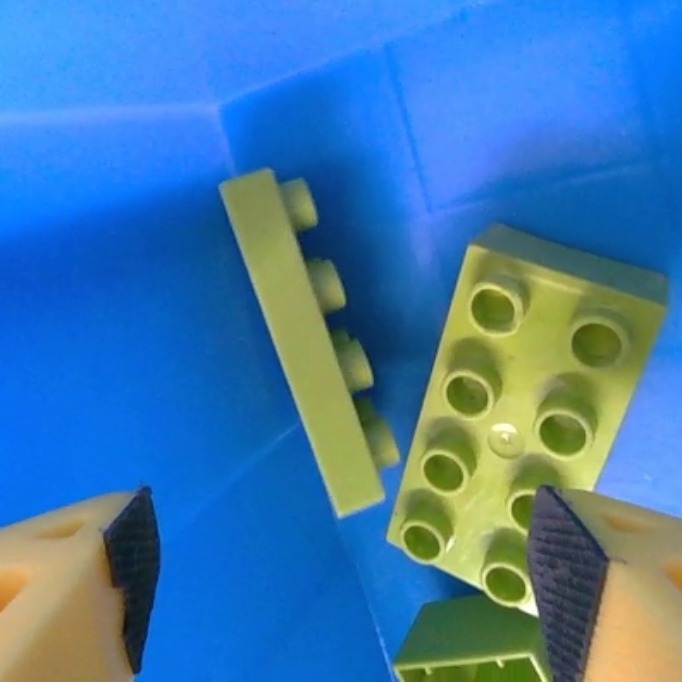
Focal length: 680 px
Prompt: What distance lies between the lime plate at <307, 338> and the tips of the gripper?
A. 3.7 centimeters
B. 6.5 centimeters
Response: A. 3.7 centimeters

